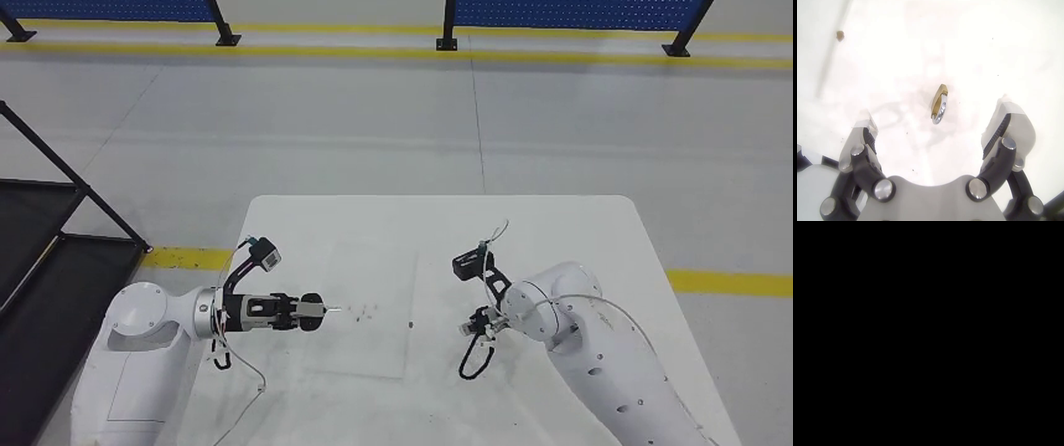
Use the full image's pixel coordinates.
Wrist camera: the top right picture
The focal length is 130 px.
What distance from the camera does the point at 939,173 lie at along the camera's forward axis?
27.4 centimetres

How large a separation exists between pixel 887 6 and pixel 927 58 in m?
0.079

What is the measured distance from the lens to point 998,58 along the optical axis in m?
0.168

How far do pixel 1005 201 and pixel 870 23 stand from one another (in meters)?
0.469

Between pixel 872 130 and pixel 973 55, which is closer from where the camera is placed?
pixel 872 130

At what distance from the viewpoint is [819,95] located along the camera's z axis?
202 mm

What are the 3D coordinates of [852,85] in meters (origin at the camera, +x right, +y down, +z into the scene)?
(-0.120, -0.038, 0.194)

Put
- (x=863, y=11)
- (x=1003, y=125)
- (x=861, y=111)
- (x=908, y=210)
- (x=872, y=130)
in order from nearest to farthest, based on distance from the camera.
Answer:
(x=908, y=210) < (x=1003, y=125) < (x=872, y=130) < (x=863, y=11) < (x=861, y=111)

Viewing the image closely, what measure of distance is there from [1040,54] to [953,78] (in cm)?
12.9

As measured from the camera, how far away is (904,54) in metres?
0.172

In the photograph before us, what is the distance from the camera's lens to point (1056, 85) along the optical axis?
179 mm

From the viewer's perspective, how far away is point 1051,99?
190 millimetres

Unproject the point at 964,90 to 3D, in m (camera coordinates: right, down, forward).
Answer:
(0.054, -0.030, 0.192)

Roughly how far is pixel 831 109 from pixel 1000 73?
0.921 ft

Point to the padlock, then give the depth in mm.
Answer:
(939, 99), 170 mm

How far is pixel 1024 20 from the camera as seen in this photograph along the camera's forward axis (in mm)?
145

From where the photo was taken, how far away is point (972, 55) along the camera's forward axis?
0.168m

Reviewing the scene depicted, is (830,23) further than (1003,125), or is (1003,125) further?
(830,23)
